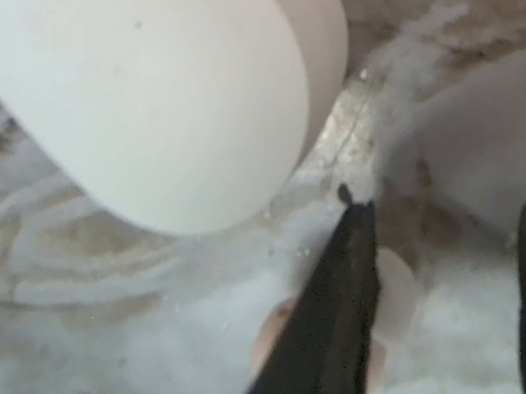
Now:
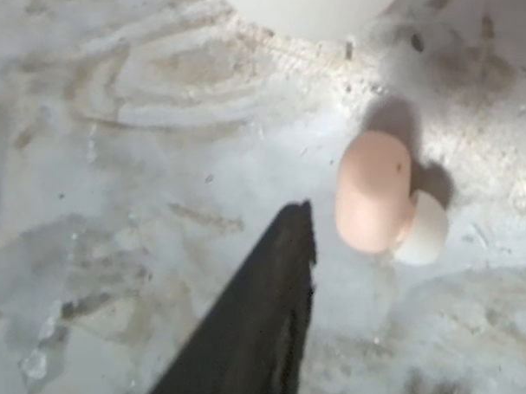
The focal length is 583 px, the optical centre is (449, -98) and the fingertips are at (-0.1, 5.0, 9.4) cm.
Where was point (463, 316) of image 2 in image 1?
out of view
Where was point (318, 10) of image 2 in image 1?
[191, 203]
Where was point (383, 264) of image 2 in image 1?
out of view
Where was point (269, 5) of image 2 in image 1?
[134, 201]
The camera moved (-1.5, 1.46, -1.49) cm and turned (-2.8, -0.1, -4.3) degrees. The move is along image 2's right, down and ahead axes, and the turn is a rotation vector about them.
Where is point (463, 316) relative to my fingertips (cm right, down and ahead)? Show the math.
Same point in image 1: out of view, so can't triangulate
Depth: about 12.8 cm
Right of the camera: about 0.3 cm
Down from the camera: about 8.5 cm
From the fingertips = (right, down, depth) - fingertips = (0.3, 8.5, 12.8) - (-0.1, 5.0, 9.4) = (0.4, 3.5, 3.4) cm
Between the fingers? no
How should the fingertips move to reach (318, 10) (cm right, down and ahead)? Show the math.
Same point in image 1: (191, 203)
Lens distortion: small
Corrected for the turn = (191, 203) rotated by (2.8, 0.1, 4.3) degrees = (178, 148)
Parallax in x = 178 - 318 = -140 px
Pixels from centre = 178 - 449 = -271 px
Depth = (focal length * move right - pixels from centre * move ahead) / parallax = (583 * (-1.5) - (-271) * (-1.49)) / (-140) = (-874.5 - 403.79) / (-140) = -1278.29 / (-140) = 9.1 cm
Right of the camera = (x - centre x) * depth / focal length = (318 - 449) * 9.1 / 583 = -2.0 cm
Down from the camera = (y - centre y) * depth / focal length = (10 - (-98)) * 9.1 / 583 = 1.7 cm
From the fingertips = (right, down, depth) - fingertips = (-2.0, 1.7, 9.1) - (-0.1, 5.0, 9.4) = (-1.9, -3.3, -0.3) cm
Between the fingers? no
